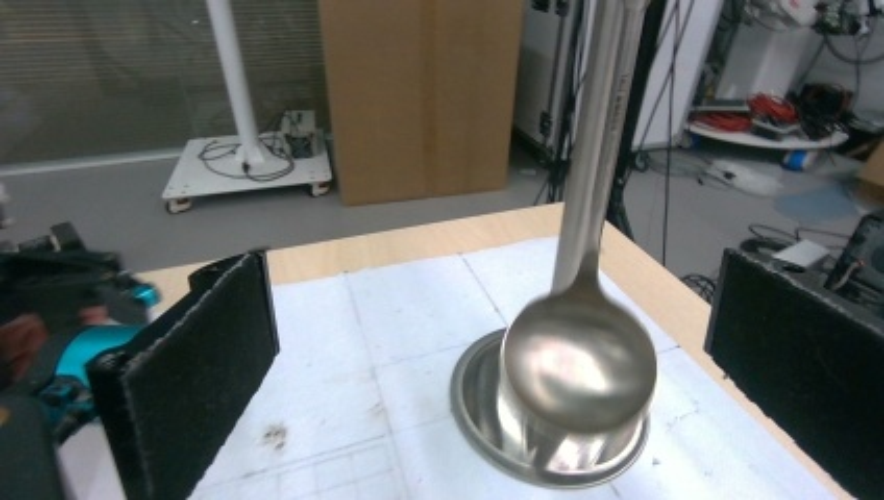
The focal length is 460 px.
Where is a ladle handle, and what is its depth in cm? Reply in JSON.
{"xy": [616, 32], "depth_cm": 20.1}
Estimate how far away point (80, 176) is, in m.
2.118
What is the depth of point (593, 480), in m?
0.290
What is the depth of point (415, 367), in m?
0.371
